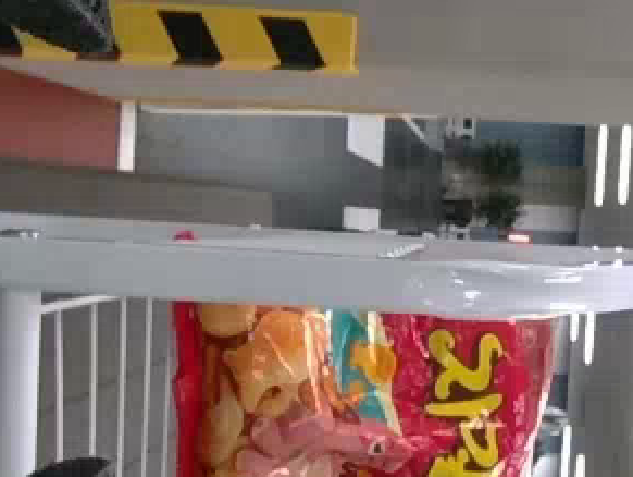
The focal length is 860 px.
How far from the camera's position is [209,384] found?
1.232ft

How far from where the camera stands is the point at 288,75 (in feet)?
5.561

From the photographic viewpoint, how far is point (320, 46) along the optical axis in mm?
1543

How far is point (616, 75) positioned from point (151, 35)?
845 millimetres

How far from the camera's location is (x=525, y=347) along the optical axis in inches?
17.40

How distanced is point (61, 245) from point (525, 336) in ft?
0.890

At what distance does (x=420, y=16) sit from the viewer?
152.4cm

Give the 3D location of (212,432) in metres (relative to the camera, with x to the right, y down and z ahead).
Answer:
(-0.044, 0.084, 0.377)

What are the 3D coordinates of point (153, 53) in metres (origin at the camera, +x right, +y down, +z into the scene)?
(-0.289, -0.335, 1.615)

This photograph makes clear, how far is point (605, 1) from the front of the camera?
1.454 meters

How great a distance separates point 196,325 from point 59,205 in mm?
295

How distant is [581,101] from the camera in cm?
177.0

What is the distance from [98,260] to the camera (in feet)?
0.798

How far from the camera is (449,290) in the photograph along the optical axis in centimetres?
23.3

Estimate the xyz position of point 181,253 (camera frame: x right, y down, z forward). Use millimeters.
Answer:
(-36, 4, 241)
